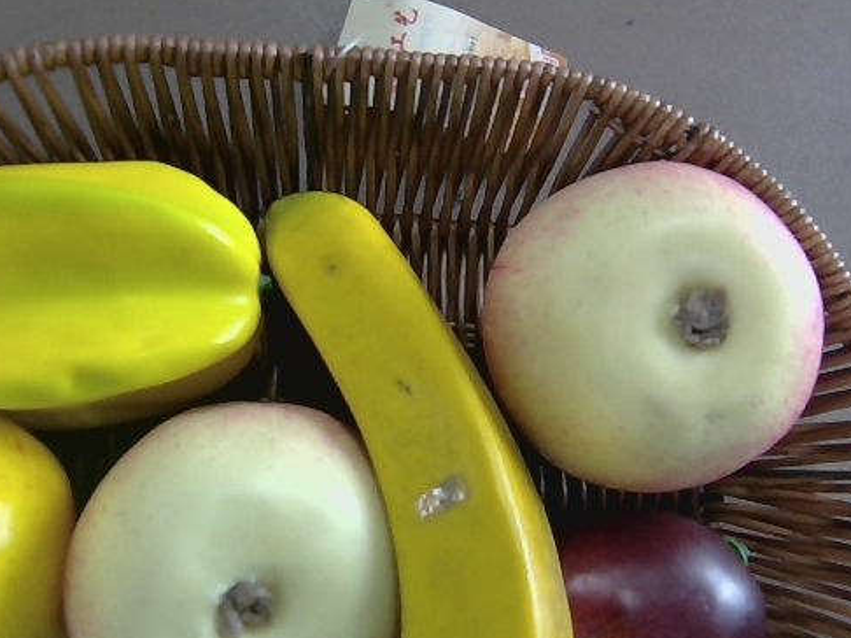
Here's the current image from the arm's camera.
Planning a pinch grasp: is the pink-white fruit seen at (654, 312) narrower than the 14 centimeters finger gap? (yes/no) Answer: yes
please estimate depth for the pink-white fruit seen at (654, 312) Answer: Approximately 6.8 inches.
